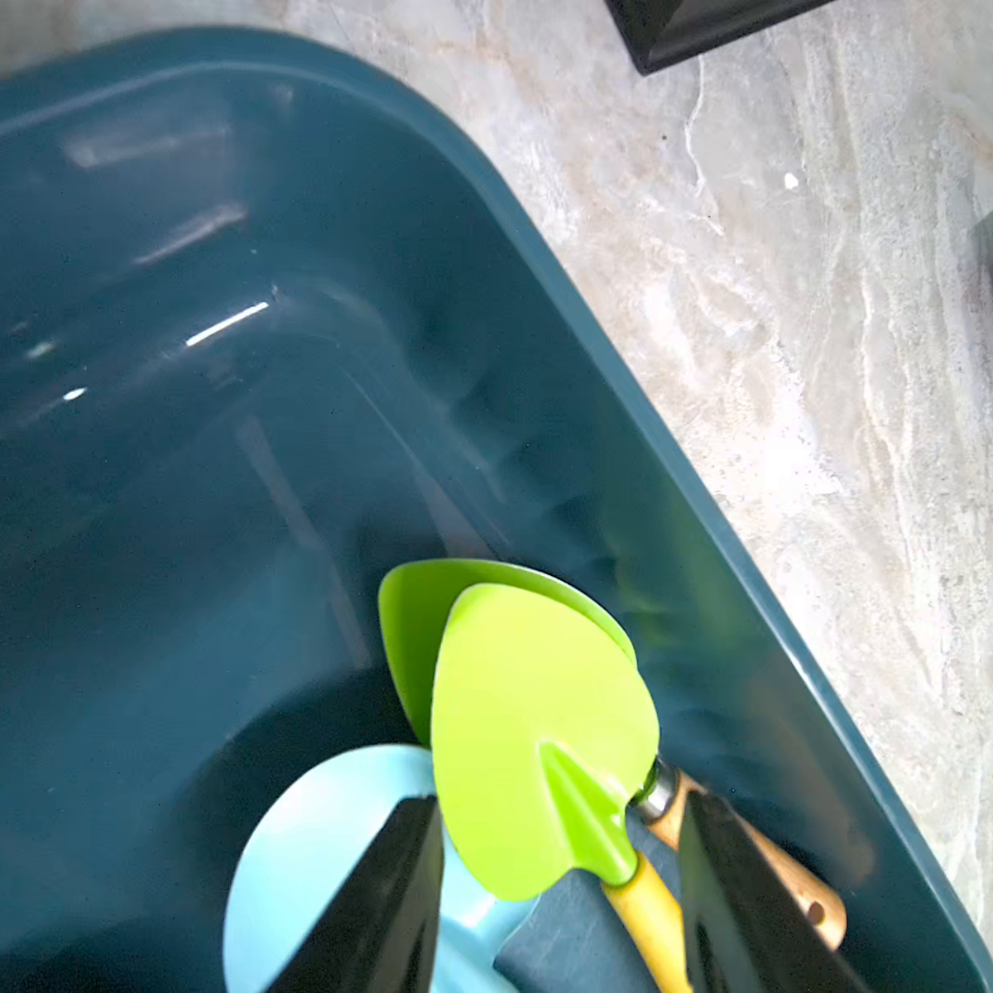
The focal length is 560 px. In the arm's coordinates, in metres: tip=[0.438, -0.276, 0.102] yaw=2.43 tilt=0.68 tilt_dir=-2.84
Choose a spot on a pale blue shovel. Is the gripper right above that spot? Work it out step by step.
Pale blue shovel: at (310, 839)
Spot straight below the gripper: (475, 726)
Error right in the image ≈ -0.040 m
Error up in the image ≈ -0.026 m
Image right, in the arm's axes = (cos(yaw), sin(yaw)) = (cos(2.43), sin(2.43)) = (-0.757, 0.653)
Image up, in the arm's axes = (-sin(yaw), cos(yaw)) = (-0.653, -0.757)
Move = error right × image right + error up × image up = -0.040 × (-0.757, 0.653) + (-0.026) × (-0.653, -0.757) = (0.047, -0.006) m
Goal = tip + move = (0.438, -0.276) + (0.047, -0.006) = (0.485, -0.282) m
Length of the move = √(0.047² + (-0.006)²) = 0.047 m
Lined up (within 0.02 m)? 0.047 ≥ 0.02, so no
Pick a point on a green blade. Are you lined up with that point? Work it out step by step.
Green blade: at (547, 736)
Spot straight below the gripper: (475, 726)
Error right in the image ≈ 0.021 m
Error up in the image ≈ -0.006 m
Image right, in the arm's axes = (cos(yaw), sin(yaw)) = (cos(2.43), sin(2.43)) = (-0.757, 0.653)
Image up, in the arm's axes = (-sin(yaw), cos(yaw)) = (-0.653, -0.757)
Move = error right × image right + error up × image up = 0.021 × (-0.757, 0.653) + (-0.006) × (-0.653, -0.757) = (-0.012, 0.018) m
Goal = tip + move = (0.438, -0.276) + (-0.012, 0.018) = (0.426, -0.258) m
Length of the move = √((-0.012)² + 0.018²) = 0.022 m
Lined up (within 0.02 m)? 0.022 ≥ 0.02, so no
